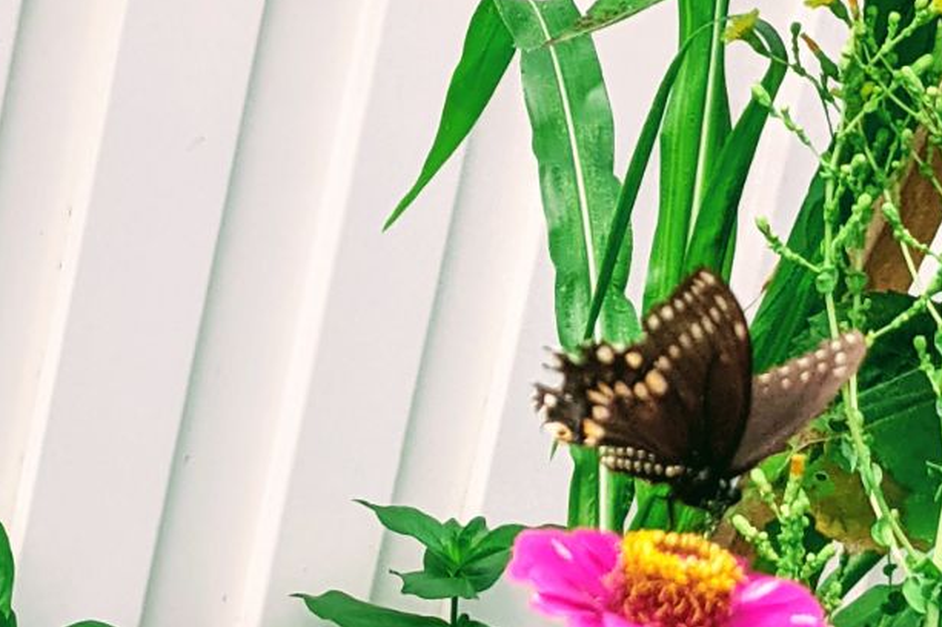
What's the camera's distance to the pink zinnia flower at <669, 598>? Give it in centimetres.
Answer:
96.7
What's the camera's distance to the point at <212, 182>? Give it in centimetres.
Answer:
170.3
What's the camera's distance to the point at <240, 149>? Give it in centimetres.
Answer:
171.8
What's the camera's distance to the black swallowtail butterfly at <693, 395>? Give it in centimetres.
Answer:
98.7
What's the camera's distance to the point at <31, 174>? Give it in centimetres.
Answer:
167.9
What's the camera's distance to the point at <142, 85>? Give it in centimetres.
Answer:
167.8
